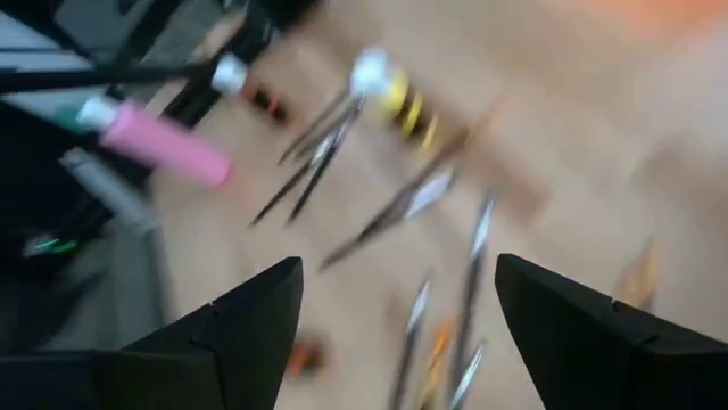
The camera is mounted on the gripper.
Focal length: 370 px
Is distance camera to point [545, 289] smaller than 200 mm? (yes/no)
Yes.
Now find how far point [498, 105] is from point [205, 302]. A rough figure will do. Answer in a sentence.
In the real scene, point [205, 302] and point [498, 105] are separated by 384 mm, point to point.
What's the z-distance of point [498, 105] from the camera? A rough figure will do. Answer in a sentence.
Along the camera's viewing axis, point [498, 105] is 326 mm out.
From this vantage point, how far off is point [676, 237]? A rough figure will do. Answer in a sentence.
In camera coordinates, point [676, 237] has a depth of 229 mm.
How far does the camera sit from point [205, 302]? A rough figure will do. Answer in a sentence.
Seen from the camera, point [205, 302] lies at a depth of 431 mm.
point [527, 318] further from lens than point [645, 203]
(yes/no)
No.
